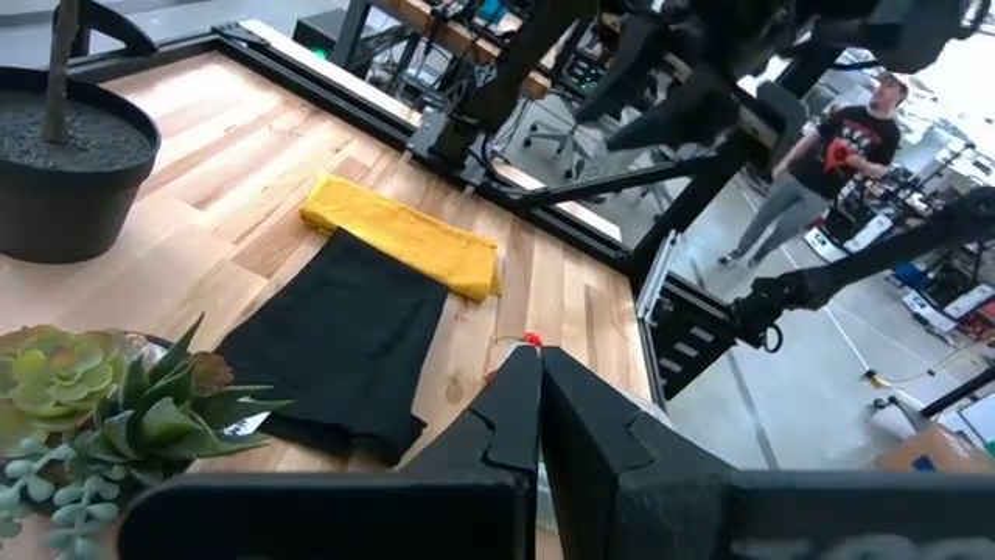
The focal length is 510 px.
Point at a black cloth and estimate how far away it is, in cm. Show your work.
Pixel: (333, 343)
Edges: (261, 307), (414, 391)
Size in pixels = sqrt((414 - 261)^2 + (391 - 307)^2) = 175 px
Physical size: about 15.0 cm
Depth = focal length * physical size / size in pixels = 510 * 15.0 / 175 = 43.7 cm
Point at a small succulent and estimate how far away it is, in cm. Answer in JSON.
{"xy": [64, 367], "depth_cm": 24.9}
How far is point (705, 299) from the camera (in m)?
0.904
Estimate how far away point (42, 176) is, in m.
0.307
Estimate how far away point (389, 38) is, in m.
2.147
